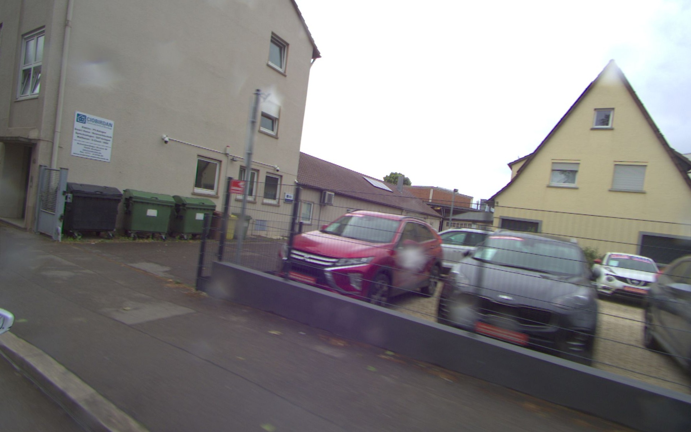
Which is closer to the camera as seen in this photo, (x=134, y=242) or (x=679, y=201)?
(x=134, y=242)

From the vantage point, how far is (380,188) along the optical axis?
36185 millimetres

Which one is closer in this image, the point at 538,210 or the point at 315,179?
the point at 538,210

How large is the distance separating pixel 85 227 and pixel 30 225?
6.35 ft

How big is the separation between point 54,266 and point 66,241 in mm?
2983

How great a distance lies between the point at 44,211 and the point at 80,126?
2513 mm

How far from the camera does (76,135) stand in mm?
10043

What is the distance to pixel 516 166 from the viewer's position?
2310 cm

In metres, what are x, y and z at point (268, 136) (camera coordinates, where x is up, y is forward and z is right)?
(3.91, 16.19, -3.58)

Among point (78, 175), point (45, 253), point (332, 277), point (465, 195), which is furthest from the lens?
point (465, 195)

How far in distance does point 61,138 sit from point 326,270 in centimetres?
940

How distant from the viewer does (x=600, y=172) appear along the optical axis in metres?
17.1

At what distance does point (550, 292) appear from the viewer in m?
3.60

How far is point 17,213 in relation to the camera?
11100mm

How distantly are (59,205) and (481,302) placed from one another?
9.89 m

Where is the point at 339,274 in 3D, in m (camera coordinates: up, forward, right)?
(-0.68, 5.18, -0.11)

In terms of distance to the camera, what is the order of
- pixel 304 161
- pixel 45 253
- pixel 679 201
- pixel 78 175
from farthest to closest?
pixel 304 161 > pixel 679 201 > pixel 78 175 > pixel 45 253

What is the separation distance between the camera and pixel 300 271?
5.55m

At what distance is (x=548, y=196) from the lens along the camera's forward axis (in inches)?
717

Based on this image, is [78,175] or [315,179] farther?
[315,179]

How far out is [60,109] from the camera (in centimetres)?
959

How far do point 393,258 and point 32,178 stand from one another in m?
9.98

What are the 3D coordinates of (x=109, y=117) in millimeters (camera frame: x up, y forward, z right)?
(3148, 10700, -7151)
